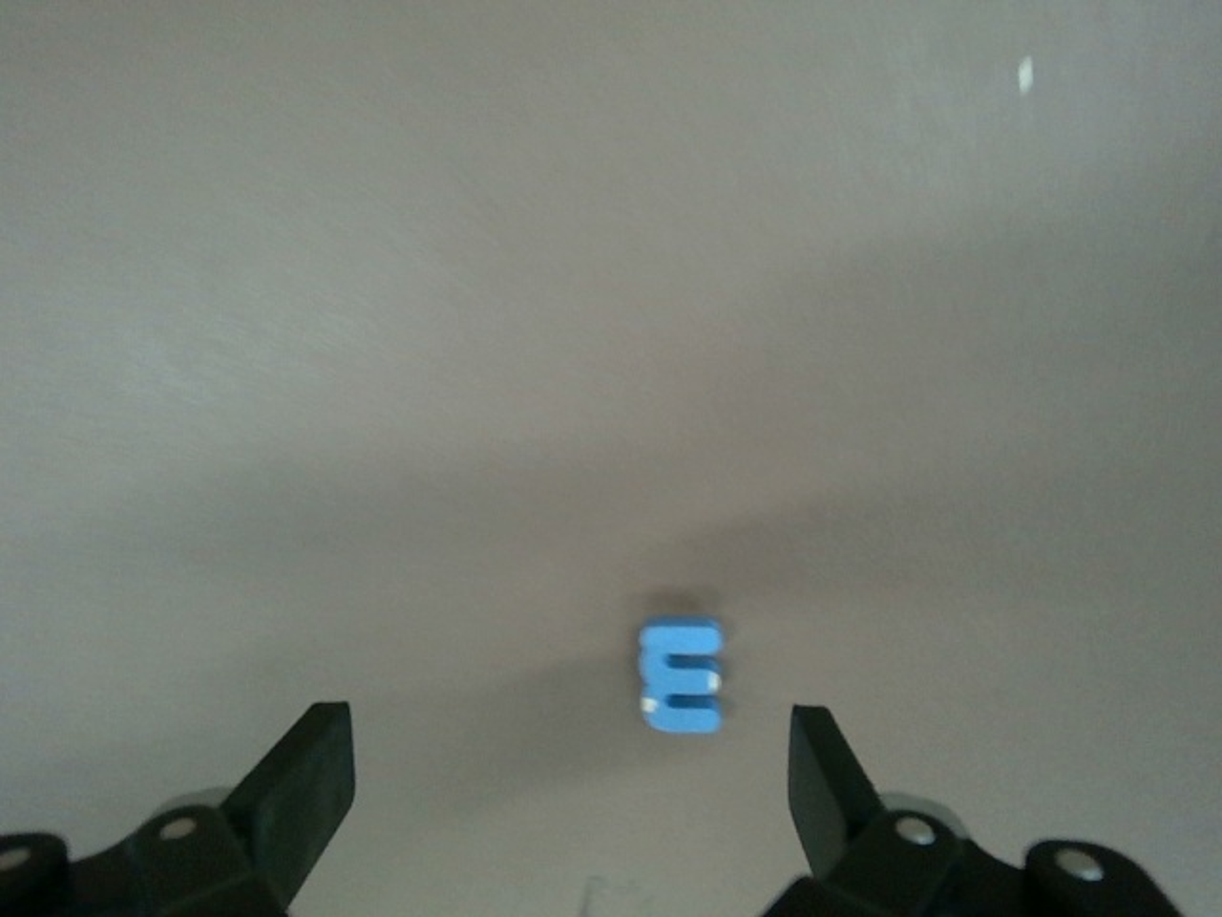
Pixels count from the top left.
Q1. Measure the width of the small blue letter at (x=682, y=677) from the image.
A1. About 25 millimetres, judging by the image.

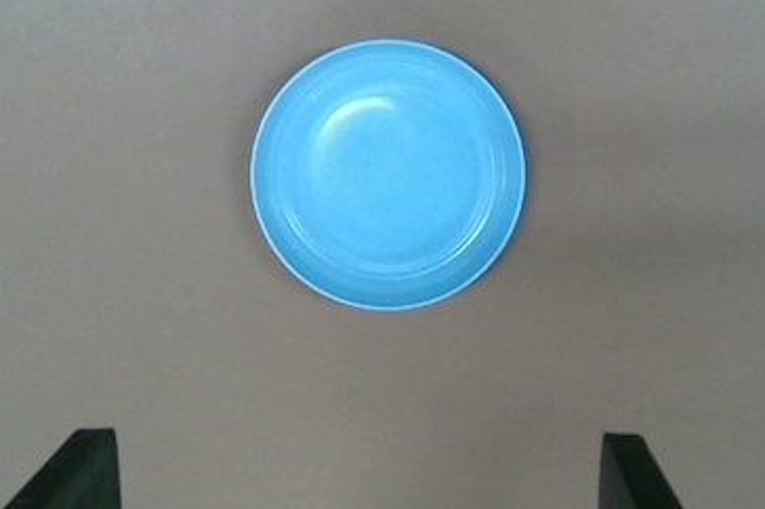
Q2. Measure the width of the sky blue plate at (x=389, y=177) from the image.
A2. About 201 millimetres, judging by the image.

